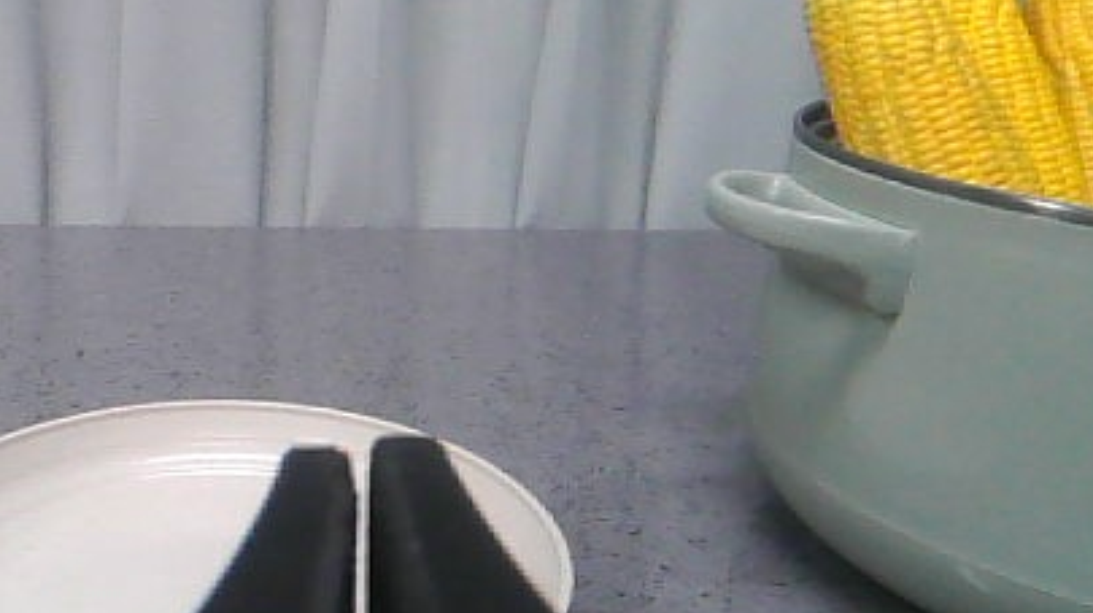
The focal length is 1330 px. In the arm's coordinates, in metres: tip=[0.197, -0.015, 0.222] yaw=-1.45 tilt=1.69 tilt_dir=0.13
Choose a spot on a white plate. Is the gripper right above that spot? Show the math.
White plate: pixel (63, 552)
Where the gripper would land: below the picture
Gap right in the picture ~ -0.080 m
Gap up in the picture ~ 0.253 m
Picture right, in the arm's axes = (cos(yaw), sin(yaw)) = (cos(-1.45), sin(-1.45)) = (0.121, -0.993)
Picture up, in the arm's axes = (-sin(yaw), cos(yaw)) = (0.993, 0.121)
Move = gap right * picture right + gap up * picture up = -0.080 * (0.121, -0.993) + 0.253 * (0.993, 0.121) = (0.242, 0.110) m
New position = tip + move = (0.197, -0.015) + (0.242, 0.110) = (0.439, 0.095) m
Distance to move = sqrt(0.242**2 + 0.110**2) = 0.266 m
Lined up (within 0.02 m)? 0.266 >= 0.02, so no
